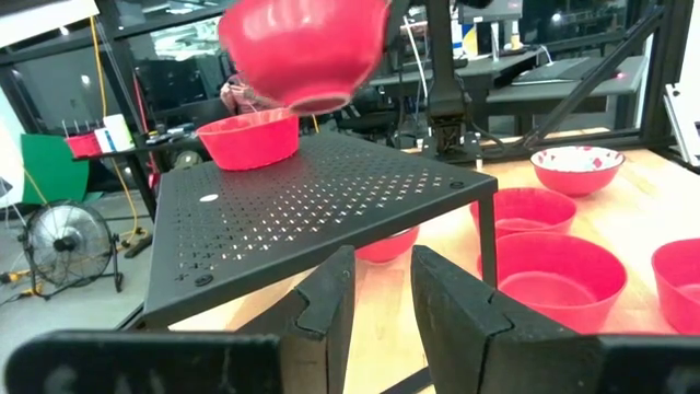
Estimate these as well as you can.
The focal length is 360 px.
Camera-to-point (x=432, y=369) range?
=> The depth is 9 cm.
Farther one, point (x=111, y=211) or point (x=72, y=282)?
=> It's point (x=111, y=211).
whats closer to the camera point (x=15, y=277) or point (x=84, y=268)
=> I'd say point (x=84, y=268).
